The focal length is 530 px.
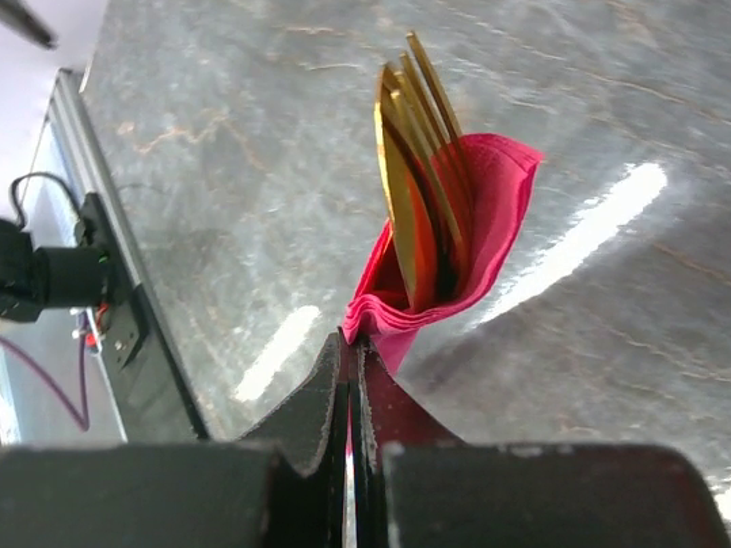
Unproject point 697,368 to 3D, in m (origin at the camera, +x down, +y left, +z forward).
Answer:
(0.034, -0.119, 0.190)

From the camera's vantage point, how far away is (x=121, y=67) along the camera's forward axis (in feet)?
1.771

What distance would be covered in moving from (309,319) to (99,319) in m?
0.323

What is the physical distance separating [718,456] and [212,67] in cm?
40.7

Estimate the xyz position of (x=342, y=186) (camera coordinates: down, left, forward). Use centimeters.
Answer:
(-5.2, 1.4, 31.6)

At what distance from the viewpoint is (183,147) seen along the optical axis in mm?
449

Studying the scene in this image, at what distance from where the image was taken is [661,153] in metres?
0.199

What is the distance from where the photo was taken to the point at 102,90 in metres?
0.575

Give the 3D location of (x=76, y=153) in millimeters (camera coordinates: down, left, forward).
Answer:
(-144, 346, 627)

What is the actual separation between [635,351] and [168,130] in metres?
0.413

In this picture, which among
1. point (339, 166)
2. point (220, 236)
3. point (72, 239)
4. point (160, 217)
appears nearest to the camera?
point (339, 166)

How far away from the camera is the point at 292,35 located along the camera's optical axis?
34.9cm

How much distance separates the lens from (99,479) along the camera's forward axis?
3.3cm

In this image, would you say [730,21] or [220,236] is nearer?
[730,21]

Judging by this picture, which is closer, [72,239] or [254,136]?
[254,136]

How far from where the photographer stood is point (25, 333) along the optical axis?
2.583 feet

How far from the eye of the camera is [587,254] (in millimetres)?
217

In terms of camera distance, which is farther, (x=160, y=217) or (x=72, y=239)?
(x=72, y=239)

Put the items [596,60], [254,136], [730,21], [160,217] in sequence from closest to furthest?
1. [730,21]
2. [596,60]
3. [254,136]
4. [160,217]

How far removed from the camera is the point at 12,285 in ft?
1.474

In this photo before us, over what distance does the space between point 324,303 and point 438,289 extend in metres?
0.196

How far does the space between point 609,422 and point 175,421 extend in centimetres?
36.2

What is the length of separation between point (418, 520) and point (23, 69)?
80.7cm
